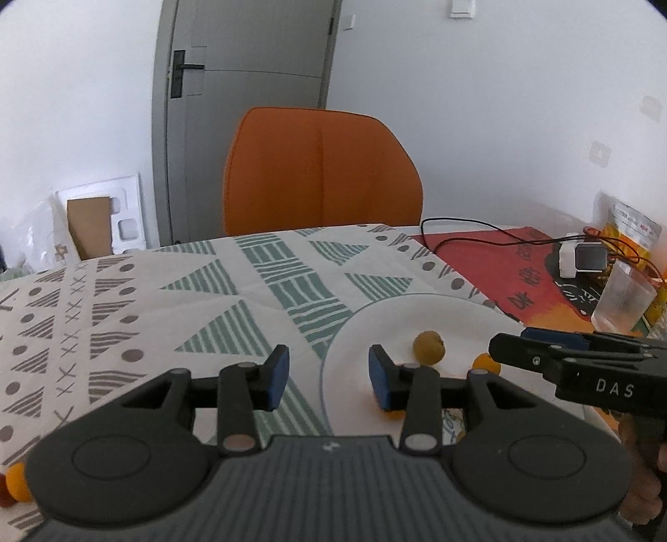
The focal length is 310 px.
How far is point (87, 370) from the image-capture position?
0.173 m

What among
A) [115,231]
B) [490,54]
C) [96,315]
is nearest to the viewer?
[96,315]

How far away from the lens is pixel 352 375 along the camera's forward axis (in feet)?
0.626

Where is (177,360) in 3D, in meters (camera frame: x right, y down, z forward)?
(-0.114, 0.061, 0.205)

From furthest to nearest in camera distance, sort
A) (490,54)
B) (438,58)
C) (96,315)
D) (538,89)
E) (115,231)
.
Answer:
(115,231) → (438,58) → (490,54) → (538,89) → (96,315)

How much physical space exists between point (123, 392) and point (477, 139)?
3.187ft

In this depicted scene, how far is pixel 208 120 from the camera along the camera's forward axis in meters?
1.229

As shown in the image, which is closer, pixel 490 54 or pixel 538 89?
pixel 538 89

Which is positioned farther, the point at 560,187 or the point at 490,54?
the point at 490,54

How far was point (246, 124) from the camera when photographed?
0.528m

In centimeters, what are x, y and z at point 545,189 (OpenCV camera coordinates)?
(54.7, -22.6, 62.8)

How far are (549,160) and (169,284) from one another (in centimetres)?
83.4

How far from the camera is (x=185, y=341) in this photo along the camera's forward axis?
0.222 meters

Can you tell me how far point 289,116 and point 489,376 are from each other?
2.111ft

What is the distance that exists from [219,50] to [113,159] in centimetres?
69.6

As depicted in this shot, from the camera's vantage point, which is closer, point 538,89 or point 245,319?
point 245,319

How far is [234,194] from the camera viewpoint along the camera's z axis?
1.672 feet

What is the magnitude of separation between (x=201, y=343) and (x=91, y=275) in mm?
178

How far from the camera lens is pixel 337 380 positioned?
0.179 m

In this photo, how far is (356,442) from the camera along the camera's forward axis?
0.196 ft

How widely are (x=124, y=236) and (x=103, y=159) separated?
39.9cm

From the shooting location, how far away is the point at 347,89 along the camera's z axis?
50.19 inches

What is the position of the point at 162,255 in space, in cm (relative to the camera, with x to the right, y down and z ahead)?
(-19.4, -2.7, 32.0)
